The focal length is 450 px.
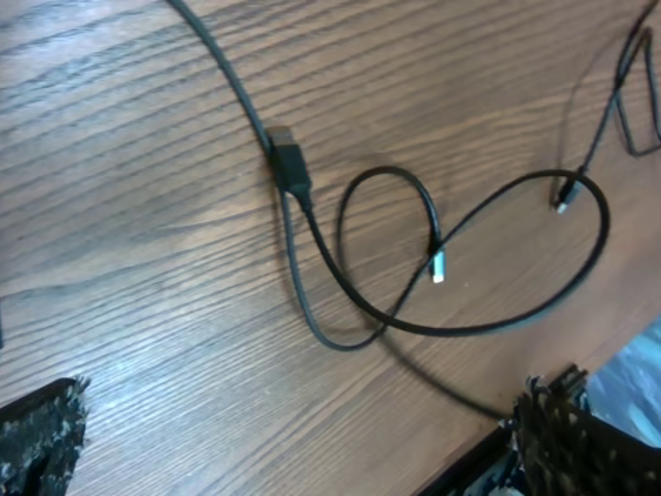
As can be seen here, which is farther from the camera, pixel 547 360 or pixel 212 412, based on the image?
pixel 547 360

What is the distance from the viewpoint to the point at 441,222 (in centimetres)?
34.3

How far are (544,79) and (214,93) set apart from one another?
0.28 metres

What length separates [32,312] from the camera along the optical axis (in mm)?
193

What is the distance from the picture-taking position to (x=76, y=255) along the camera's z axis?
0.646 ft

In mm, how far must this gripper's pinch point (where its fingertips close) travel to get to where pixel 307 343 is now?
209

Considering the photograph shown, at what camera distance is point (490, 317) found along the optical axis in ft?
1.42

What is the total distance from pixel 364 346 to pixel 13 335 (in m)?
0.22

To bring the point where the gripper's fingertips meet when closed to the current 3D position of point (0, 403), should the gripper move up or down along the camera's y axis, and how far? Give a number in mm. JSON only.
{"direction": "down", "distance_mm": 38}

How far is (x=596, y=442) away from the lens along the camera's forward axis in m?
0.07

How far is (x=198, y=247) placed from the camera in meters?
0.23

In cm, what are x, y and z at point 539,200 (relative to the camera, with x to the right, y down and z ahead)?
(18.8, -4.3, 41.4)

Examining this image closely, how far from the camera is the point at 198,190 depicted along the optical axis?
0.22 m

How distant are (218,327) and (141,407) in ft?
0.20

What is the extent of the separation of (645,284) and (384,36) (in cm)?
59.8

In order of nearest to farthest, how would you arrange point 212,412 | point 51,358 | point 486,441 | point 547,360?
point 51,358, point 212,412, point 486,441, point 547,360

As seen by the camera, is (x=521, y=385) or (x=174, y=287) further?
(x=521, y=385)

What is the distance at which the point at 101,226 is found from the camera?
200 millimetres

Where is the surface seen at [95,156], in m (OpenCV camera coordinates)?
(-0.102, -0.040, 0.189)

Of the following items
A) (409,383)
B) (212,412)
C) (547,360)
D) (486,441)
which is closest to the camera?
(212,412)

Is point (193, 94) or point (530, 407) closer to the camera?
point (530, 407)

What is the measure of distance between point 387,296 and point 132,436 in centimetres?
19.1

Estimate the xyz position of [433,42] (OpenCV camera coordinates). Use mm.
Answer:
(64, -129, 282)

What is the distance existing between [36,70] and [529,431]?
0.665 feet

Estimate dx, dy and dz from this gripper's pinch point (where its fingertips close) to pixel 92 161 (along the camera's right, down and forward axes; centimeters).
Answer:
(-9.8, -7.2, 9.5)

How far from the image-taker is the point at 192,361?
0.826 feet

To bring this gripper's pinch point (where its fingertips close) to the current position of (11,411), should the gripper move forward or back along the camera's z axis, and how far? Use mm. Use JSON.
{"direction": "back", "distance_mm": 22}
